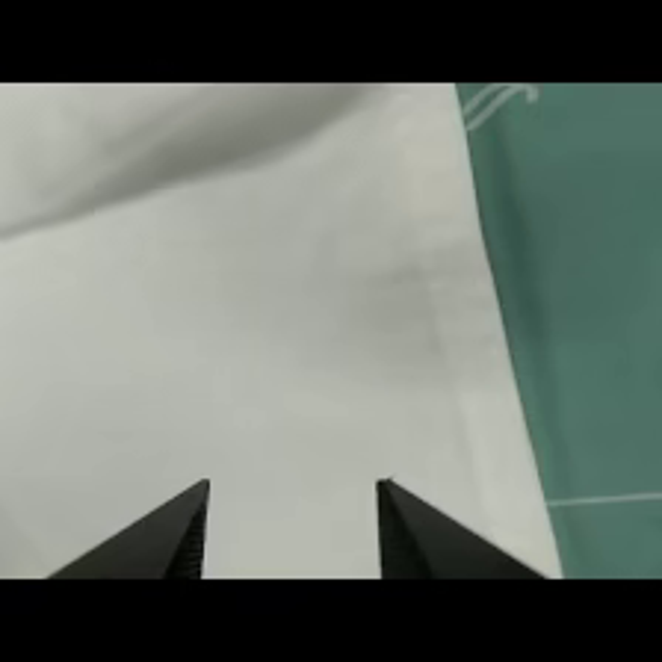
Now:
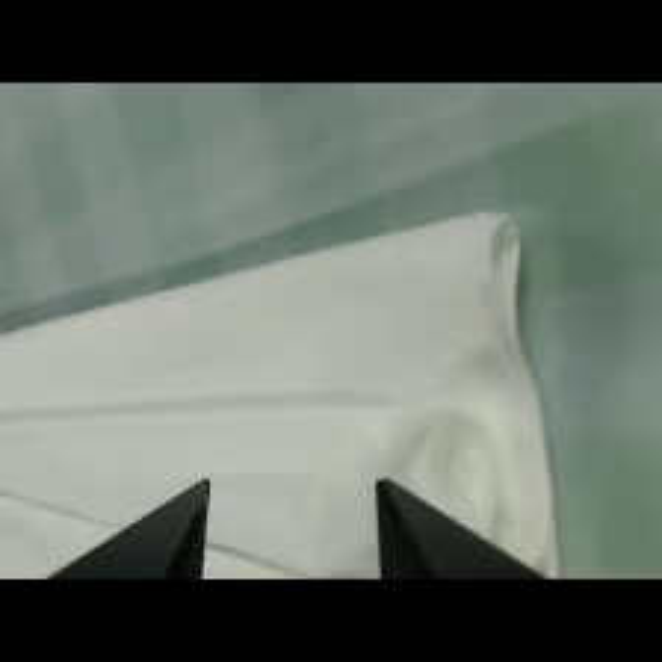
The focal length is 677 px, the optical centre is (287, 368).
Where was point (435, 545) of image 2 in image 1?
on the gripper
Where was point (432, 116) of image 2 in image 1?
out of view
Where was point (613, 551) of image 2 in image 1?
out of view
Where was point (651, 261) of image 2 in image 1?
out of view
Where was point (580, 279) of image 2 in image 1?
out of view
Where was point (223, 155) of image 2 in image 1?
out of view
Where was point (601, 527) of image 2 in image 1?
out of view
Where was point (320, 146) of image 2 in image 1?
out of view
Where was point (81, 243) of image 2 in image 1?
out of view
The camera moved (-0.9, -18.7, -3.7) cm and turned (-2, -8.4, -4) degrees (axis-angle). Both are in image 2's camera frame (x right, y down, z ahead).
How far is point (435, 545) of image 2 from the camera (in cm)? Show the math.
Same point in image 1: it moves with the camera, so can't triangulate
Depth by eye ≈ 14.9 cm
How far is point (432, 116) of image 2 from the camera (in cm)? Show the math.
Same point in image 1: out of view, so can't triangulate
Depth by eye ≈ 20.2 cm
